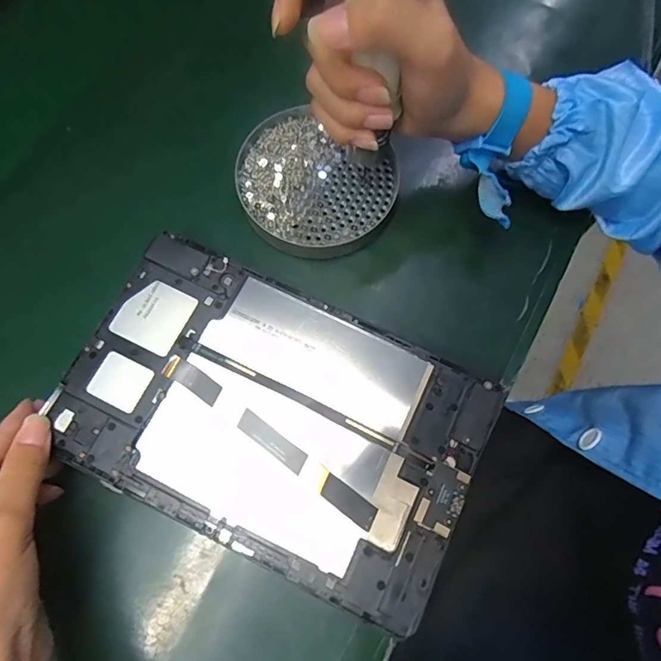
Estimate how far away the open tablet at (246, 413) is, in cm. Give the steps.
Opposite edges: (86, 343), (454, 529)
True size ≈ 24.2 cm
Size in the image = sqrt((454 - 86)^2 + (529 - 343)^2) = 412 px
Focal length ≈ 460 px
Distance = focal length * true size / size in the image = 460 * 24.2 / 412 = 27.0 cm
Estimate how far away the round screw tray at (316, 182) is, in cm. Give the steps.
Opposite edges: (234, 182), (399, 182)
True size ≈ 11.8 cm
Size in the image = 399 - 234 = 165 px
Distance = focal length * true size / size in the image = 460 * 11.8 / 165 = 32.9 cm
